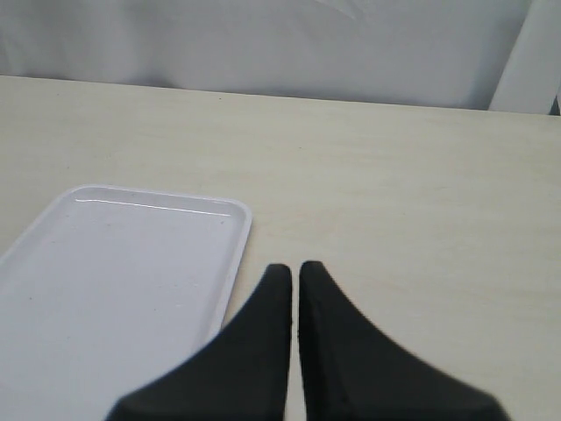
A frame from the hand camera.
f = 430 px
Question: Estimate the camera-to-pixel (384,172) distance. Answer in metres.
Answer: I'd say 0.505 m.

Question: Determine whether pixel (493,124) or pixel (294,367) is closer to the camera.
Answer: Pixel (294,367).

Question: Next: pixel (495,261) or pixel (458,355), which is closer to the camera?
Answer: Looks like pixel (458,355).

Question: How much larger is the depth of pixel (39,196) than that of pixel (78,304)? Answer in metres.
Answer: Around 0.104 m, I think.

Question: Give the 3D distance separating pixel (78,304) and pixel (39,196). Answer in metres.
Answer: It's about 0.159 m.

